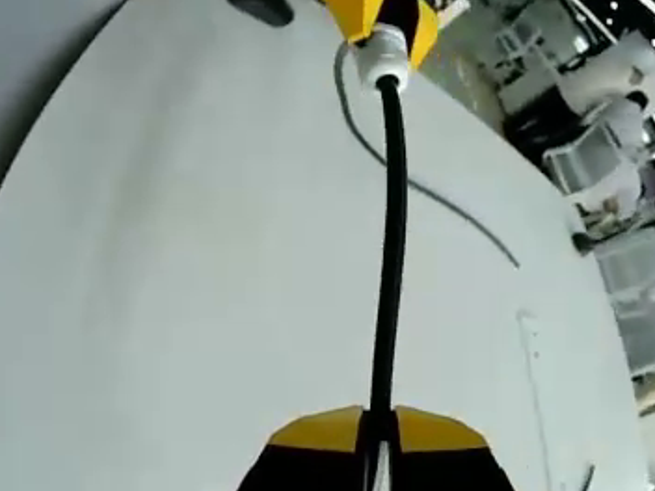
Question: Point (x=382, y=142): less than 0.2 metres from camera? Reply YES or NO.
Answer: NO

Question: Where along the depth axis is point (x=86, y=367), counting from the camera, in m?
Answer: roughly 0.179 metres

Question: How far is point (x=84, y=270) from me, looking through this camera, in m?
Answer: roughly 0.200 metres

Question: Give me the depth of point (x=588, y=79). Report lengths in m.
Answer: roughly 2.687 metres

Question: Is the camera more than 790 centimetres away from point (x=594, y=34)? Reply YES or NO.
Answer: NO

